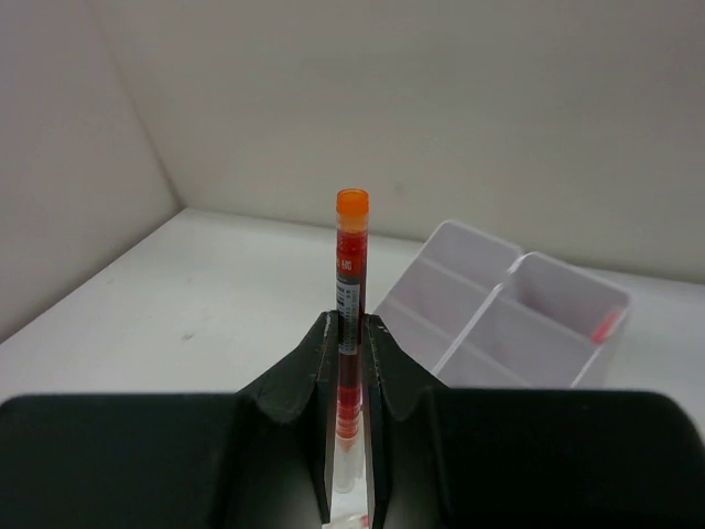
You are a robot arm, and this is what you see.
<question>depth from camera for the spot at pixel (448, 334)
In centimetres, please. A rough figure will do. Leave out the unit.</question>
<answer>43</answer>
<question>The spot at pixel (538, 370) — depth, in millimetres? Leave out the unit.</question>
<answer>353</answer>
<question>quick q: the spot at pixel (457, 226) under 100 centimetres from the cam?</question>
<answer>Yes.</answer>
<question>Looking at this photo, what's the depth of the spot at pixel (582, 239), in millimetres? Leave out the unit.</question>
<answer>561</answer>
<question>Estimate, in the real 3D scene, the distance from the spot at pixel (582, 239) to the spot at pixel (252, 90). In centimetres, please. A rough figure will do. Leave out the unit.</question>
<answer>52</answer>
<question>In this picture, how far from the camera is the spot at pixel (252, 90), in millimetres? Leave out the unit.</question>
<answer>667</answer>
